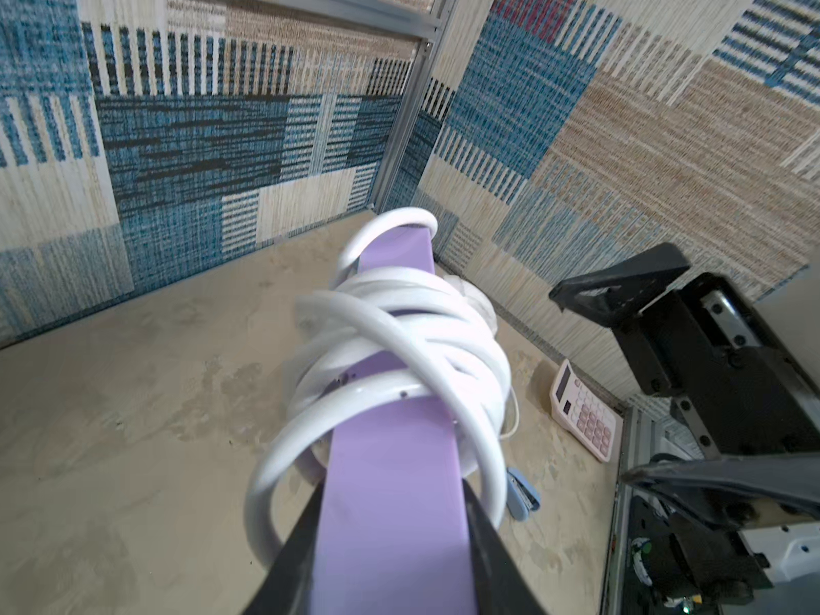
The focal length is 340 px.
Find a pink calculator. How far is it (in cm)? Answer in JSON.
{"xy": [582, 413], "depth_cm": 62.6}
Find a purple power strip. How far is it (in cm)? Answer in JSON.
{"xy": [391, 547], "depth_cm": 7.0}
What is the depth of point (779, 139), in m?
0.464
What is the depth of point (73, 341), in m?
0.416
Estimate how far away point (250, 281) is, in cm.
57.4
